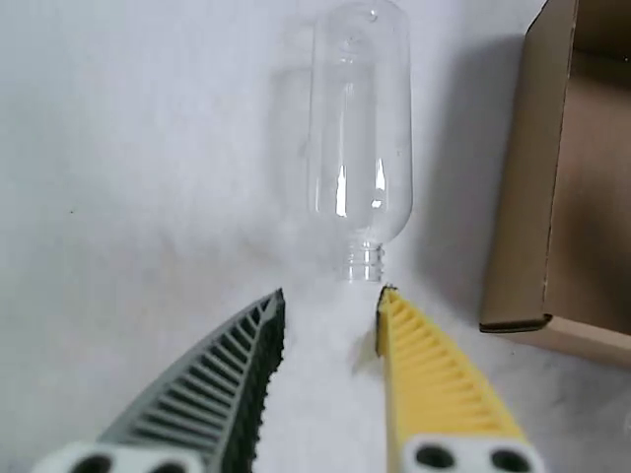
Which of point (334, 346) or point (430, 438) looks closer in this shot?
point (430, 438)

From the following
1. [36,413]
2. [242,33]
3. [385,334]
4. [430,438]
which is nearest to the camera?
[430,438]

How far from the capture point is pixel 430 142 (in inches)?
8.24

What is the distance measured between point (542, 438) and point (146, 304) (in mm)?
169

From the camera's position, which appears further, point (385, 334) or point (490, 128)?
point (490, 128)

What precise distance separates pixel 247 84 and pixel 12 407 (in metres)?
0.169

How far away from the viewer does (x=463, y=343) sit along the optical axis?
0.611 feet

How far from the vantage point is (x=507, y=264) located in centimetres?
17.6

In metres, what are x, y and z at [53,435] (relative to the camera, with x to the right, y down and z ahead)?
(-0.101, 0.076, 0.171)

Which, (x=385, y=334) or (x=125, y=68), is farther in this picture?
(x=125, y=68)

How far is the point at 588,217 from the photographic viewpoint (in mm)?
199

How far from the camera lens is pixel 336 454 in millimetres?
173

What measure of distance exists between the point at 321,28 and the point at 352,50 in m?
0.019

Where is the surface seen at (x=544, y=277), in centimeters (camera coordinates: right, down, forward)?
(7.3, 1.2, 14.3)

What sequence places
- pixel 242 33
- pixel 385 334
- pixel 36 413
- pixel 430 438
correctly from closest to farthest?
pixel 430 438
pixel 385 334
pixel 36 413
pixel 242 33

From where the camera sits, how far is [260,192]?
200mm

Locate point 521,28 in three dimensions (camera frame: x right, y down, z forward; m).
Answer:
(0.105, -0.108, 0.228)

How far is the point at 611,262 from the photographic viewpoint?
0.637 ft

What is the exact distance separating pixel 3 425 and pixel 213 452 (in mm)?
143

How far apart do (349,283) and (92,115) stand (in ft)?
0.461

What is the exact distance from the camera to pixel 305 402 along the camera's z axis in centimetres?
17.8

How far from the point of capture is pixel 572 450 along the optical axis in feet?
0.580

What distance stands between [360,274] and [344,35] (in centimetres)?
12.1
